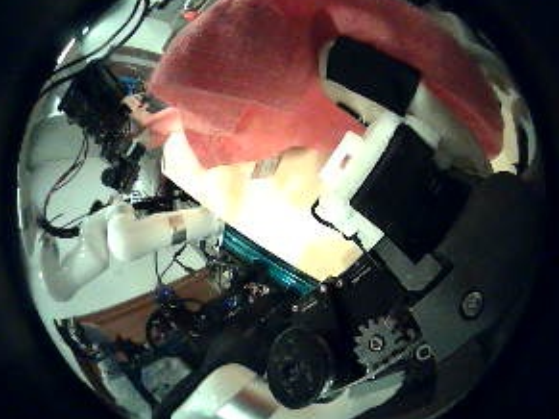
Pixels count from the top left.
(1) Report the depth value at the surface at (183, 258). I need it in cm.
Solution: 159.3 cm.
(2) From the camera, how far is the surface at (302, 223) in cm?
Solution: 26.7 cm.
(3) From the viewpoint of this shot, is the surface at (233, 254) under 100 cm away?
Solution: Yep.
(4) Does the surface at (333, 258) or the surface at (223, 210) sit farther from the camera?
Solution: The surface at (223, 210).
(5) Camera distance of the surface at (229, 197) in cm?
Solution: 35.3 cm.
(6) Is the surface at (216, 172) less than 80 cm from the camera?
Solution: Yep.
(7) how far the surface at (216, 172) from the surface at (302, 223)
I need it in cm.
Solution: 27.0 cm.
